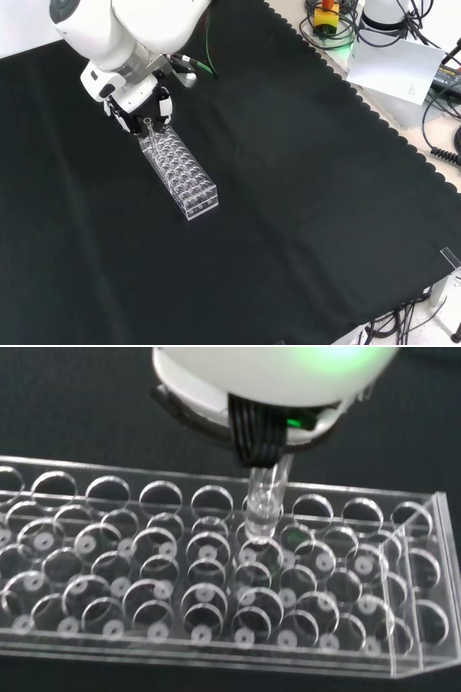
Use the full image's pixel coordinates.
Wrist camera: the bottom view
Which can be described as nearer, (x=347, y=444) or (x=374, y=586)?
(x=374, y=586)

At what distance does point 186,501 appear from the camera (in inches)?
11.26

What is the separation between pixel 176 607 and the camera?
0.838 ft

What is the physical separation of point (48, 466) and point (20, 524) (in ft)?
0.14

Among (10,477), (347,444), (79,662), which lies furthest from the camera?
(347,444)

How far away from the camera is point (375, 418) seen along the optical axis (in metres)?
0.33

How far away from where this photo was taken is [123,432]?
1.011ft

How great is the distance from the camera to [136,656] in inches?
9.61

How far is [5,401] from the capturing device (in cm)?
31.0

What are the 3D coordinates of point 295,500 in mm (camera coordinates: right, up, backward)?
(42, 13, -294)

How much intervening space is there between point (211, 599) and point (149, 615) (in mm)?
37

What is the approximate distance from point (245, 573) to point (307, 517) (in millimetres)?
58

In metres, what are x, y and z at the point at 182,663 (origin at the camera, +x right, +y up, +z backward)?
(-0.028, -0.080, -0.245)

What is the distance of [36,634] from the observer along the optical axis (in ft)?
0.80

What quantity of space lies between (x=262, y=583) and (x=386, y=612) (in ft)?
0.25

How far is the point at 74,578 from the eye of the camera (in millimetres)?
258

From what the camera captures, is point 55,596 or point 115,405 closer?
point 55,596
